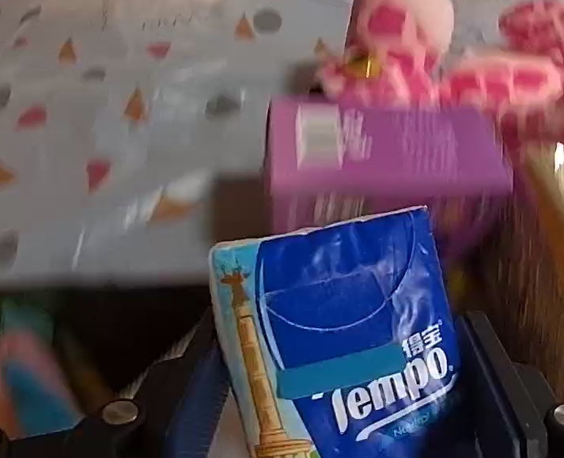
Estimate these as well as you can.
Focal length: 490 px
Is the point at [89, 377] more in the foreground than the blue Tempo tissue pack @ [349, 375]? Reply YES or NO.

NO

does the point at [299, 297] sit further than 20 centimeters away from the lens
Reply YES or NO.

NO

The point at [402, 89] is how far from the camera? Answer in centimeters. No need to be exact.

28 centimeters

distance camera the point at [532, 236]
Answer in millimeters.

218 millimeters

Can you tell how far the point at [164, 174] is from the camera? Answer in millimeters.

351 millimeters

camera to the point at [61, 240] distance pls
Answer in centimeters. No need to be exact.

32 centimeters

